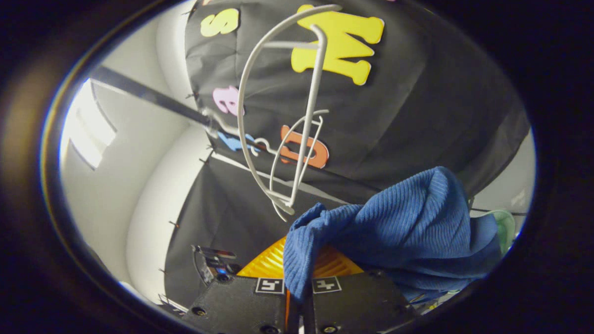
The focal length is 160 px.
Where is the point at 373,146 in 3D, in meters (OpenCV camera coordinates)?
(0.342, -0.106, 0.640)

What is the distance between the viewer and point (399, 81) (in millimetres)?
396

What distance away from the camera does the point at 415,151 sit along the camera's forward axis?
0.56 metres

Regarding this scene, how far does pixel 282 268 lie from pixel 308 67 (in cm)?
64.2

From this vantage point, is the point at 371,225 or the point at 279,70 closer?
the point at 371,225

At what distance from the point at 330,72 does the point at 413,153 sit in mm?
520

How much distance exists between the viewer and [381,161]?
2.240ft

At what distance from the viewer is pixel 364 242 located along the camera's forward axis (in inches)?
4.23

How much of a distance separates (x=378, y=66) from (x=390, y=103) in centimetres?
16.5

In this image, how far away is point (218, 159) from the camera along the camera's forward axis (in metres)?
1.22

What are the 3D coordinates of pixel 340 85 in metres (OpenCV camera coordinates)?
(0.161, -0.348, 0.505)

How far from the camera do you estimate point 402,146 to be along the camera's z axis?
0.57 meters

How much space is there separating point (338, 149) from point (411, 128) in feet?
1.19

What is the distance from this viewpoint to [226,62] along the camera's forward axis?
55.8cm

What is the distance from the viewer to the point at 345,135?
26.05 inches

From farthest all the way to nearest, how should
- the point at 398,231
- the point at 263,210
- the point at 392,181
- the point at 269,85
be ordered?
1. the point at 263,210
2. the point at 392,181
3. the point at 269,85
4. the point at 398,231

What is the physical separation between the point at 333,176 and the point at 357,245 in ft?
2.56

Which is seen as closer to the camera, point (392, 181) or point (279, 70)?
point (279, 70)

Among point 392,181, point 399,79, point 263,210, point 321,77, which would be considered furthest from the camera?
point 263,210

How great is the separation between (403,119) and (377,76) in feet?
0.71

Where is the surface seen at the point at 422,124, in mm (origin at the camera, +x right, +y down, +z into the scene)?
(504, -195, 466)

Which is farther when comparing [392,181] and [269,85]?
[392,181]

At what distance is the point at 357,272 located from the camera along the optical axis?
6.9 centimetres
